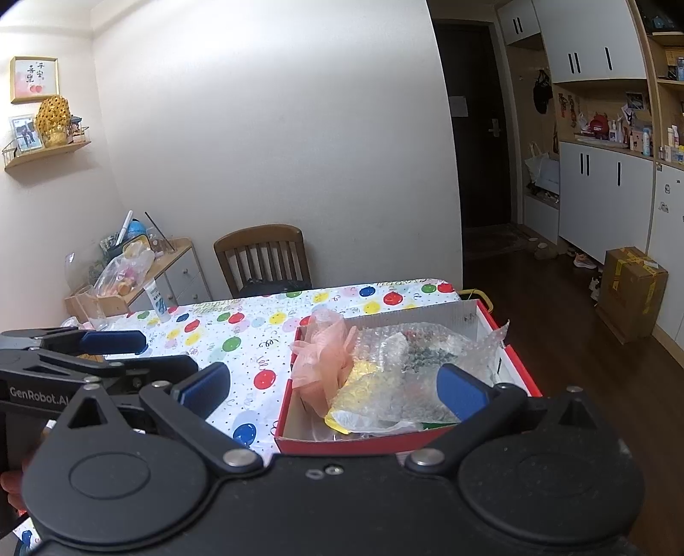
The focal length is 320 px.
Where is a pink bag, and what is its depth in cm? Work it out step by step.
Position in the image: (324, 362)
Edges: (300, 395), (344, 320)
Size in pixels = sqrt((344 - 300)^2 + (395 - 320)^2) = 87 px
True size ≈ 10.5 cm
Depth = focal length * true size / size in pixels = 320 * 10.5 / 87 = 38.6 cm
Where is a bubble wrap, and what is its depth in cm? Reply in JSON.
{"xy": [388, 392], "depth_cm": 31.5}
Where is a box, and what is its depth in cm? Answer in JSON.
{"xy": [469, 319], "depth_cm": 45.6}
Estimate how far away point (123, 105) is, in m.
1.11
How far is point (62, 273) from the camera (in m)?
0.92
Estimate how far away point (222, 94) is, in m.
1.13
